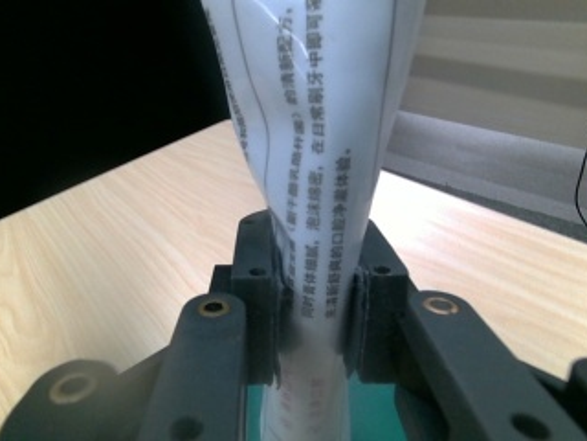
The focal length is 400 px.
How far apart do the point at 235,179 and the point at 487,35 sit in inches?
46.27

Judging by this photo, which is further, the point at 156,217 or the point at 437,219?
the point at 156,217

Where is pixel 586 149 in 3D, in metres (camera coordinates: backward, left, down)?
(-1.247, -0.873, -0.212)

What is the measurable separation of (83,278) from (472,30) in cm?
137.0

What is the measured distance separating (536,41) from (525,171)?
0.444m

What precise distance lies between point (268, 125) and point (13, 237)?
44.4cm

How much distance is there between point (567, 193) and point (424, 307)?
1580mm

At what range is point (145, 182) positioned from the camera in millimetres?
464

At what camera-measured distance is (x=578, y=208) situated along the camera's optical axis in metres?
1.365

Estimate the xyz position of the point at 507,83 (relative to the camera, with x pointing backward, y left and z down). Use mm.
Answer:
(-1297, -671, -431)

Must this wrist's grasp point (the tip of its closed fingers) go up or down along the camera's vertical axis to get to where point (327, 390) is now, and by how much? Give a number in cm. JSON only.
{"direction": "down", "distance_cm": 3.3}

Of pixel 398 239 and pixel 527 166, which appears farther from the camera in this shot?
pixel 527 166

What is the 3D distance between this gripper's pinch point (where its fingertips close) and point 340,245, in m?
0.039

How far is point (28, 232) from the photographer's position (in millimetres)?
402

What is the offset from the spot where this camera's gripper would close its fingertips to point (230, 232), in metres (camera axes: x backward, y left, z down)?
(-0.260, 0.061, 0.005)

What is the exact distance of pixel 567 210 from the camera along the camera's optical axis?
55.00 inches

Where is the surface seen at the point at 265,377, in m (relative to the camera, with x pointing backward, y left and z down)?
(-0.082, 0.006, 0.033)

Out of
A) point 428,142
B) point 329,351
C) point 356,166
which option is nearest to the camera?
point 356,166

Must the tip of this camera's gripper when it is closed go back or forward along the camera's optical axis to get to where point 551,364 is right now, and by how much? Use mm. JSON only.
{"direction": "forward", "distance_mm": 129}

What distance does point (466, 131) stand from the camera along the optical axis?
153.3 cm

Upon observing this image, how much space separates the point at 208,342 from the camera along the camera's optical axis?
6.1cm

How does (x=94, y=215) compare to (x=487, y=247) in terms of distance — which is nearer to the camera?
(x=487, y=247)

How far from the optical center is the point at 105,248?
1.213 ft

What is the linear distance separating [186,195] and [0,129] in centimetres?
38.7

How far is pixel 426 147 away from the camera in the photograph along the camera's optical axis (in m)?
1.705

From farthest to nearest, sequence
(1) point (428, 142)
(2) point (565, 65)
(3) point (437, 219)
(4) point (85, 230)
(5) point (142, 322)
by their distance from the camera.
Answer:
(1) point (428, 142) → (2) point (565, 65) → (4) point (85, 230) → (3) point (437, 219) → (5) point (142, 322)

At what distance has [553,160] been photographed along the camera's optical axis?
53.39 inches
